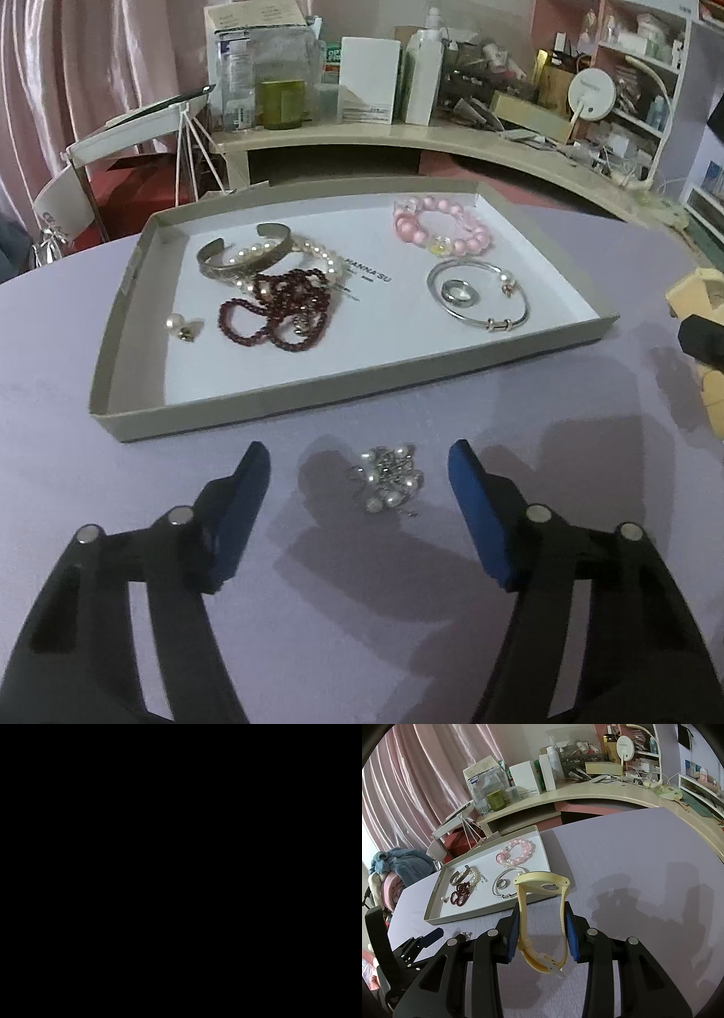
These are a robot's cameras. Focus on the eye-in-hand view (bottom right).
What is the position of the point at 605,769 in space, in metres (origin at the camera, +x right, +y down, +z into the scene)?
(0.353, -0.575, 0.571)

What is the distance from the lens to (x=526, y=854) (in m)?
0.285

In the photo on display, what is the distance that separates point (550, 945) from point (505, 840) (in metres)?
0.264

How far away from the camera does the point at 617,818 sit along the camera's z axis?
29.9 cm

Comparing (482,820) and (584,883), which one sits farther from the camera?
(482,820)

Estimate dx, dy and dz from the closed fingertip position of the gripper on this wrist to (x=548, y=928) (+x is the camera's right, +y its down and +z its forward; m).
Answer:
(0.007, 0.040, 0.047)

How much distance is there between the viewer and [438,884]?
0.296 metres

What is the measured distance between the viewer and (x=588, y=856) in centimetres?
24.1

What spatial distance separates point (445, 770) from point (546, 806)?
0.749 meters

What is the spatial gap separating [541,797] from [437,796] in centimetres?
80.8

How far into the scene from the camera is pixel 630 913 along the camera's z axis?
15.3 cm

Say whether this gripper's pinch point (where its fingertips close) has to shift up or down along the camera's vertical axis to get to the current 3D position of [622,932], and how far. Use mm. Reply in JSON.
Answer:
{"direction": "down", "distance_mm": 39}

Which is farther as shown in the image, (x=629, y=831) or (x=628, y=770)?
(x=628, y=770)

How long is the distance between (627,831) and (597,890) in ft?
0.551

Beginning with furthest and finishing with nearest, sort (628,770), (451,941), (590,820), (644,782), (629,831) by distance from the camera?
(628,770) → (644,782) → (590,820) → (629,831) → (451,941)

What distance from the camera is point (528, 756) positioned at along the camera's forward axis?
2.328 feet

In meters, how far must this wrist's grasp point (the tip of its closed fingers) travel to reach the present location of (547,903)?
0.074

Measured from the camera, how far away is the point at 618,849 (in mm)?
232

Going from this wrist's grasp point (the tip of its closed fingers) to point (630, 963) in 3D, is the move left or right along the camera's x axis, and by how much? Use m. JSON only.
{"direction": "right", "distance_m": 0.042}

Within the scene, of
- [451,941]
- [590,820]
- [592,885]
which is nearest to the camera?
[451,941]

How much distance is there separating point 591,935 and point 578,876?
154 millimetres

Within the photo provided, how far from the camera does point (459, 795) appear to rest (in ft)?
2.373

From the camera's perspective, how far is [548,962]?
95 millimetres

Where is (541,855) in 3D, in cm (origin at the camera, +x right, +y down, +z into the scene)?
(-0.3, -3.1, 27.7)

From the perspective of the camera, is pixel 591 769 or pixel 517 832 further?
pixel 591 769

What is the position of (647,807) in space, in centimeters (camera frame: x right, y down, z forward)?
(37.8, -23.0, 35.7)

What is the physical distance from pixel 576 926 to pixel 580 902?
112 millimetres
